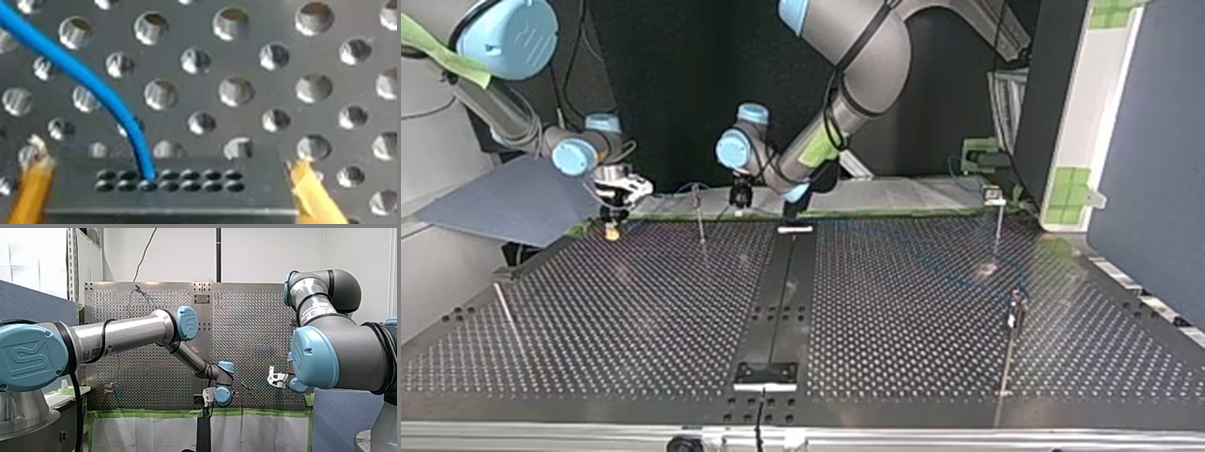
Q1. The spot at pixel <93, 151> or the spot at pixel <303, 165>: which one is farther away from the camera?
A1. The spot at pixel <93, 151>.

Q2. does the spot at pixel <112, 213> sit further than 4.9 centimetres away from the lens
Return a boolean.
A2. True

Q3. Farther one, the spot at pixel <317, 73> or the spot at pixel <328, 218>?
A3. The spot at pixel <317, 73>.

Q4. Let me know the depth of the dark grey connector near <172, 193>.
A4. 11.6 centimetres.

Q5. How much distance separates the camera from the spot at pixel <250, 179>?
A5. 12.0 centimetres.

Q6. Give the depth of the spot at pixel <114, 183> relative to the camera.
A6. 11.8 centimetres.

